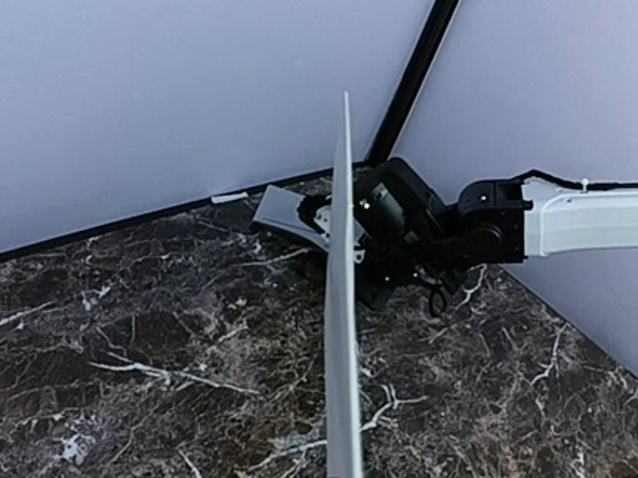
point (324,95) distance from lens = 31.5 inches
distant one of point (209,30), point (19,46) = point (209,30)
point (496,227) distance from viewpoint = 17.0 inches
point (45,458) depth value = 14.2 inches
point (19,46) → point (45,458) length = 14.8 inches
